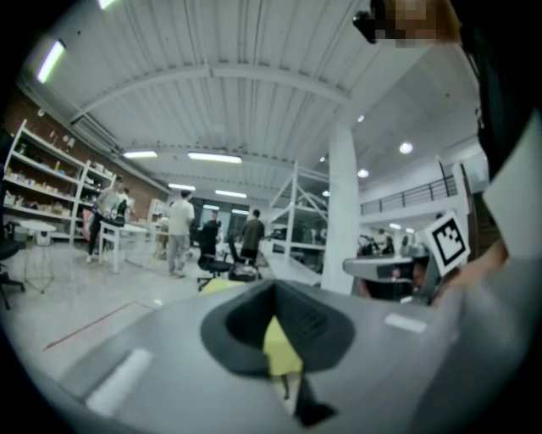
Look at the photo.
Prompt: Distance from camera: which is greater, the spot at (351, 248) or the spot at (283, 138)?
Response: The spot at (283, 138)

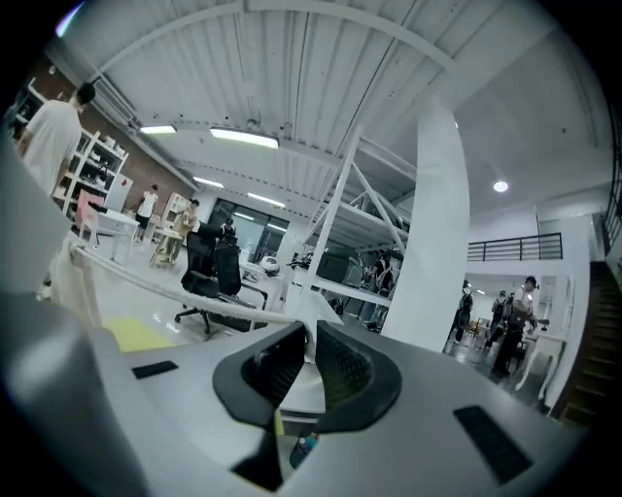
Prompt: Distance from camera: which is greater, the spot at (440, 319) or the spot at (376, 200)?
Response: The spot at (376, 200)

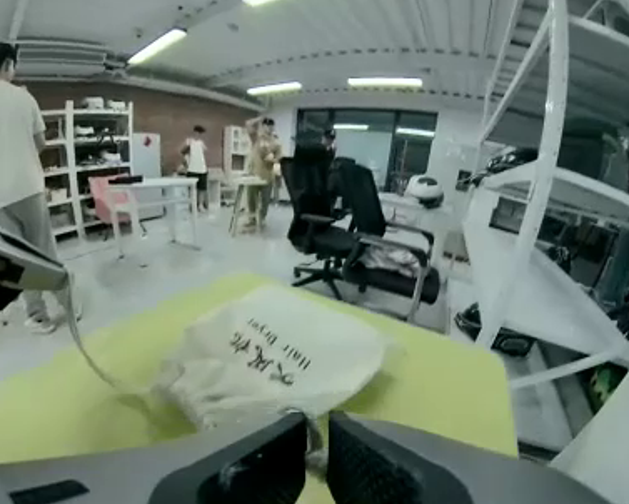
Prompt: Distance from camera: which is greater, the bag near (257, 352) or the spot at (134, 281)?
Response: The spot at (134, 281)

